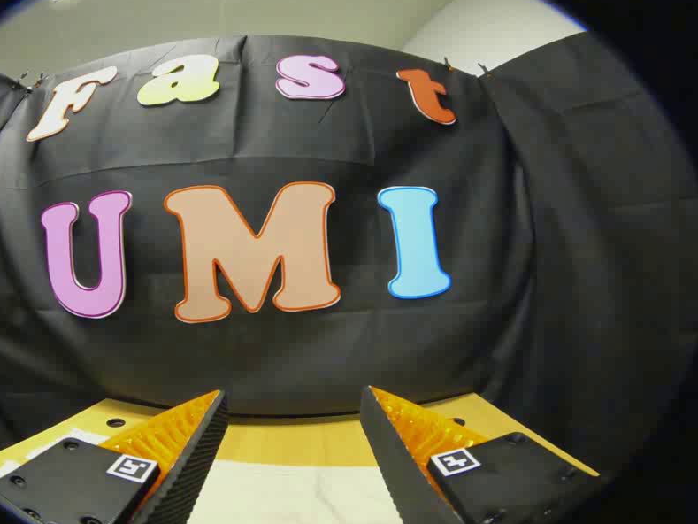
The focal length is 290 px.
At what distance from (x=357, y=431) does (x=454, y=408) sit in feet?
0.891

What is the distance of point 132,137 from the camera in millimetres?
493

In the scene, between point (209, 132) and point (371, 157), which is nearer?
point (209, 132)

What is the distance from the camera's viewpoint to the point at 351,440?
1.751 ft

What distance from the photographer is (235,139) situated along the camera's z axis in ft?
1.878

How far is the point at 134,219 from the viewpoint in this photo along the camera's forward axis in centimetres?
47.5

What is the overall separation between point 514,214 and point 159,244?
3.299 feet

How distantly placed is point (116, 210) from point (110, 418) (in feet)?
2.032

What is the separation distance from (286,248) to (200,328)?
27.2 cm

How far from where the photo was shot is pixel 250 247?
0.556m

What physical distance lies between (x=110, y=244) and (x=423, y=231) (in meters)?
0.730

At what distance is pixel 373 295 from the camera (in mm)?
653

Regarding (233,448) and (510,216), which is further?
(510,216)

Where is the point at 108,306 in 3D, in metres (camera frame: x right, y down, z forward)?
(-0.498, 0.105, 0.434)

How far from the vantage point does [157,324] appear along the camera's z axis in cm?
49.9

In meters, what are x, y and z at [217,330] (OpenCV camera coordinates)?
(-0.276, 0.167, 0.544)

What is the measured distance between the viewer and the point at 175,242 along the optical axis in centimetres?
50.4

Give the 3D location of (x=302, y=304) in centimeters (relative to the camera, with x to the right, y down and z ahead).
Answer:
(-9.7, 10.4, 59.6)

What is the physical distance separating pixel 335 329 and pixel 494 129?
999 mm

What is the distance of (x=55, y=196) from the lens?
392 millimetres

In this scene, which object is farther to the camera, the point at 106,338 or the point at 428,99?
the point at 428,99
